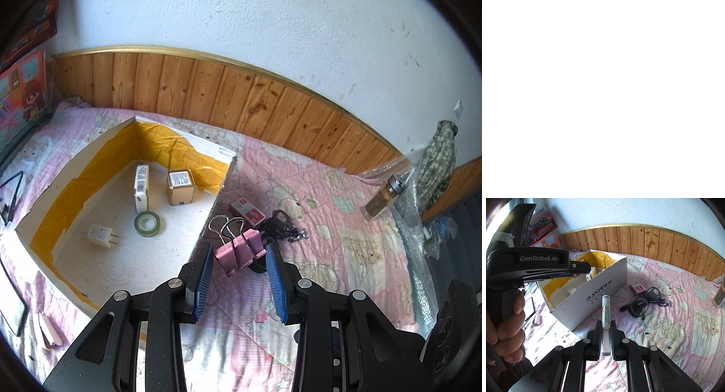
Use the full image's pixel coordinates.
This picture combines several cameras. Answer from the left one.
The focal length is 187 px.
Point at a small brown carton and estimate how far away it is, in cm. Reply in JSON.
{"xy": [180, 187], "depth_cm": 31.7}
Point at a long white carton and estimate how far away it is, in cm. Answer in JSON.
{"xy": [142, 187], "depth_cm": 28.3}
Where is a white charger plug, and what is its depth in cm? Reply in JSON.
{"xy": [101, 237], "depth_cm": 23.5}
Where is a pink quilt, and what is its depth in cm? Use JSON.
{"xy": [346, 217], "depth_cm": 50.3}
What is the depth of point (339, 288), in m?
0.334
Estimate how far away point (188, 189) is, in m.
0.325
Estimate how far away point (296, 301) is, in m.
0.071
